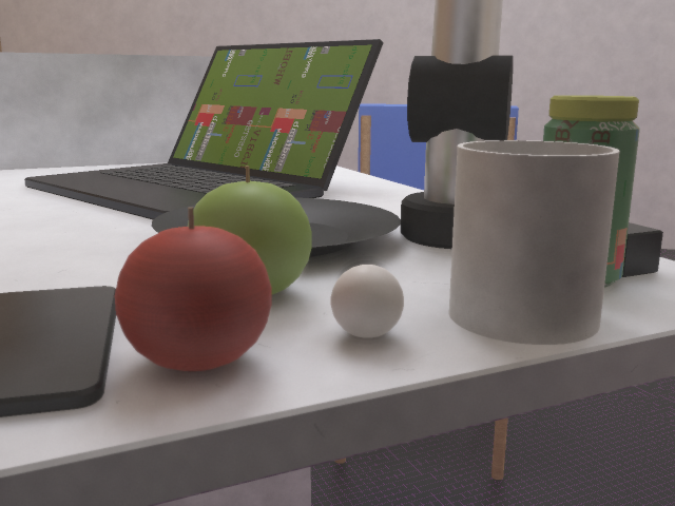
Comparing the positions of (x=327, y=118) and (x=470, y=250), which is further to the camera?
(x=327, y=118)

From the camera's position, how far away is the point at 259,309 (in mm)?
309

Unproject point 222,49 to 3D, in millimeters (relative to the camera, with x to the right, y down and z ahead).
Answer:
(-177, -313, 1026)

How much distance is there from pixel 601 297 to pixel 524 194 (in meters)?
0.081

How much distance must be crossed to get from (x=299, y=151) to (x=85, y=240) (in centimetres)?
33.5

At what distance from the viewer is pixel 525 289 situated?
0.352 meters

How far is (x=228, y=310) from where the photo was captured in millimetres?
294

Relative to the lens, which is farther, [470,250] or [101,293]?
[101,293]

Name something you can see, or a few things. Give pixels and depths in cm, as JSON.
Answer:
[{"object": "ball", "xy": [367, 300], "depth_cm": 34.4}, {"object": "laptop", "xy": [242, 124], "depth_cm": 93.1}, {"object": "mug", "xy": [532, 239], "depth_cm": 34.5}]

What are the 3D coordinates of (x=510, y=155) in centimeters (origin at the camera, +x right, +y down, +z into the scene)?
(8.8, -4.9, 33.9)

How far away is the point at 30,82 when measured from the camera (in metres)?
1.000

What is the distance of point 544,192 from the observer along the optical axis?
0.338 meters

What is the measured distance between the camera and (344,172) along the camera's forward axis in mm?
1011

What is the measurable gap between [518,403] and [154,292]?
0.188 metres

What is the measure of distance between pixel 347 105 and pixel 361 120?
1.015 metres

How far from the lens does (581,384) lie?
356 millimetres

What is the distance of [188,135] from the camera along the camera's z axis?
3.283ft

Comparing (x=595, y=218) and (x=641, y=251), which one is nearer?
(x=595, y=218)
